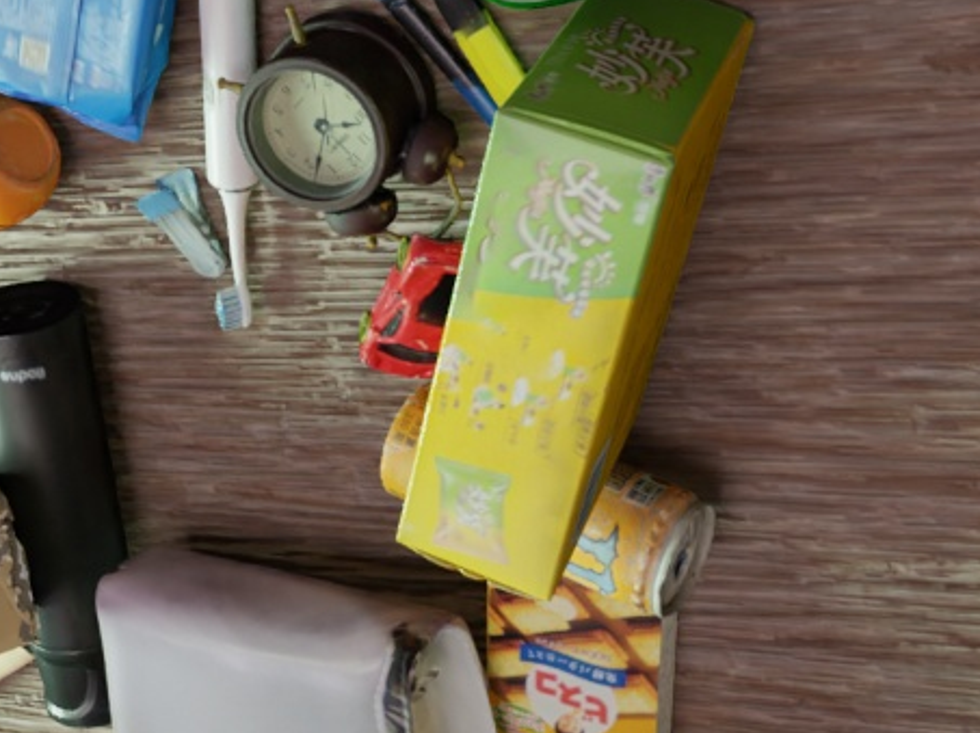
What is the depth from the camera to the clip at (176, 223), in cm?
98.7
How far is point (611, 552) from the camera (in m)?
0.877
